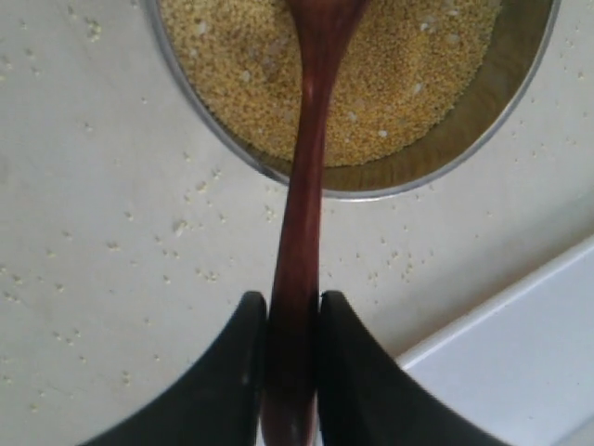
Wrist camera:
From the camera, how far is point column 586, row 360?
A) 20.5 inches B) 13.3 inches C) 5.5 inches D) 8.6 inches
B) 13.3 inches
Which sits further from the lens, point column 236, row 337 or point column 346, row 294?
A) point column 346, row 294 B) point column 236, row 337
A) point column 346, row 294
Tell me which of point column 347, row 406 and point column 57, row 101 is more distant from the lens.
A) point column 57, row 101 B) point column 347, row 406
A) point column 57, row 101
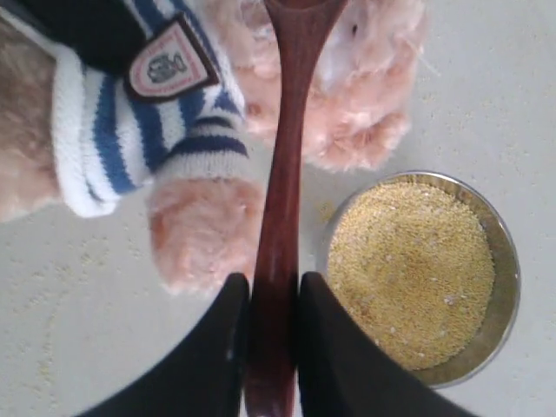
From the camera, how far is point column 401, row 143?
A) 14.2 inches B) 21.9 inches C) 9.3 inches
A) 14.2 inches
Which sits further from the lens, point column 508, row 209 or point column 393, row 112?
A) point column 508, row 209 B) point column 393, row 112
A) point column 508, row 209
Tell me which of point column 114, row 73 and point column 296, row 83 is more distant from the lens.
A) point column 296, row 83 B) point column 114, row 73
B) point column 114, row 73
